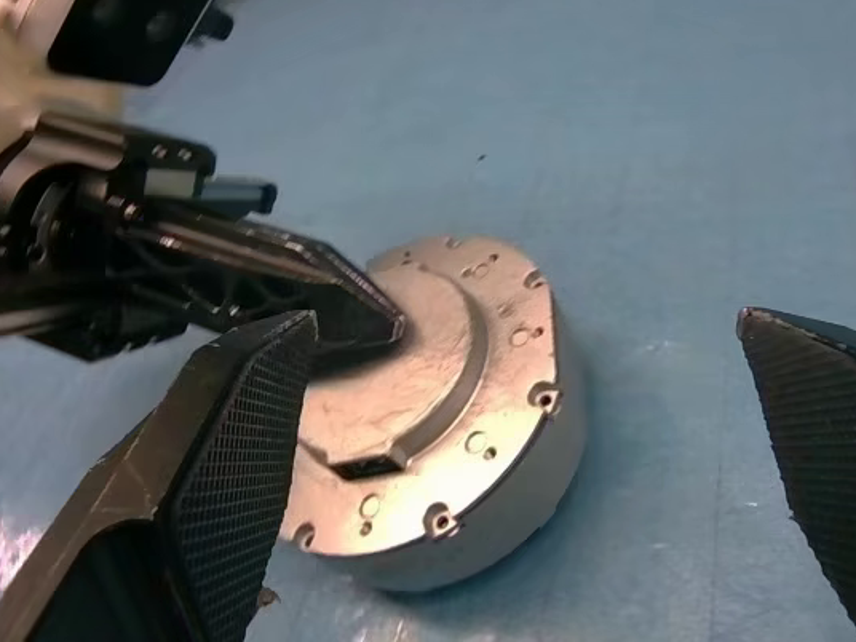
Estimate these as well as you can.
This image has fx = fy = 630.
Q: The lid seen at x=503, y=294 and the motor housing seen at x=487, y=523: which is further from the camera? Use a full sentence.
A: Ranking the lid seen at x=503, y=294 and the motor housing seen at x=487, y=523 by depth, the farther comes out as the lid.
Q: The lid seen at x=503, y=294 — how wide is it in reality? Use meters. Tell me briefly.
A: Width-wise, the lid seen at x=503, y=294 comes in at 0.061 meters.
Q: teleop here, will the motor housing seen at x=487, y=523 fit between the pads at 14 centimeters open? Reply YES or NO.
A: YES
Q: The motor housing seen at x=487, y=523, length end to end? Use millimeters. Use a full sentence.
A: The estimate for the length of the motor housing seen at x=487, y=523 is 90 millimeters.
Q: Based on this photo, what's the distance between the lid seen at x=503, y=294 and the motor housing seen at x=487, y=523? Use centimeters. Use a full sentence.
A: The lid seen at x=503, y=294 and the motor housing seen at x=487, y=523 are 5.7 centimeters apart.
